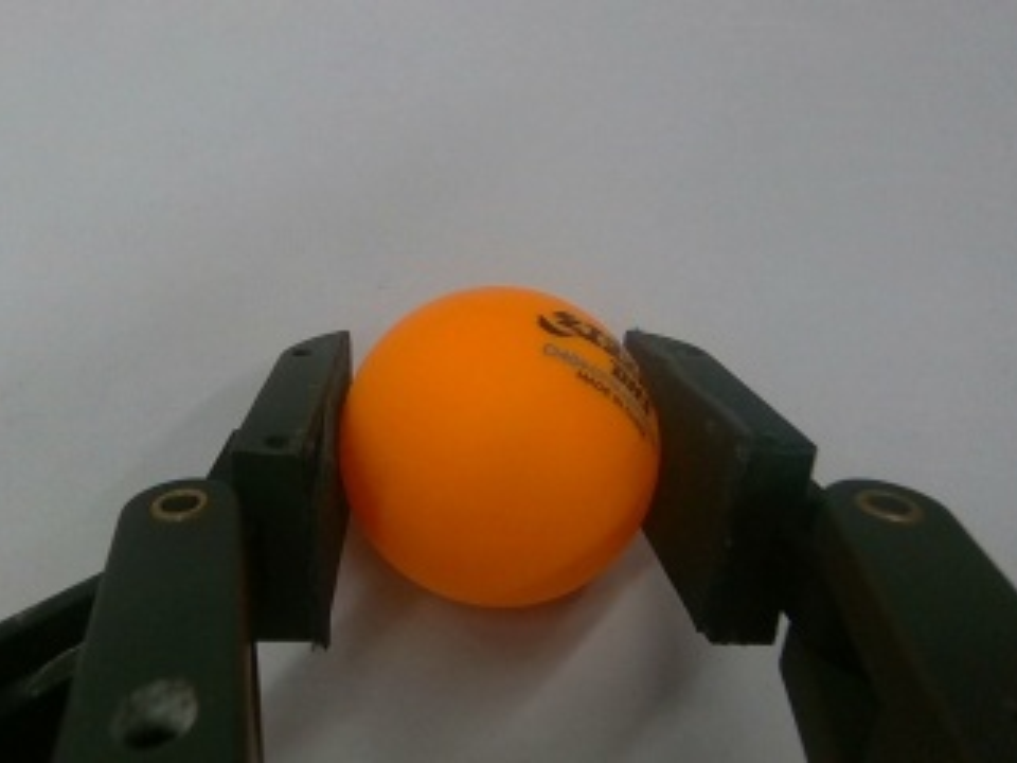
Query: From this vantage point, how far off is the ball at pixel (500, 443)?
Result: about 2.5in
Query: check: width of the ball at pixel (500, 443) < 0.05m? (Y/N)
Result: Y
